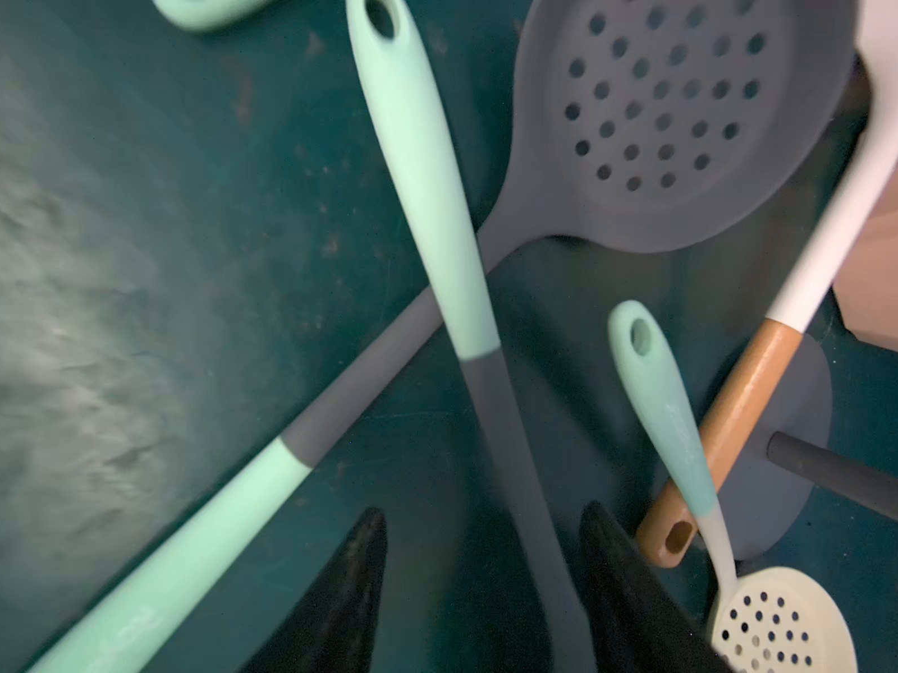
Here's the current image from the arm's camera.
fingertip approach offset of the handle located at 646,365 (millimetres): 56
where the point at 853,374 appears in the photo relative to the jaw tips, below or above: above
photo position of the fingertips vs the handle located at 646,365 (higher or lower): lower
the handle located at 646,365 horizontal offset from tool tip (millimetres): right: 63
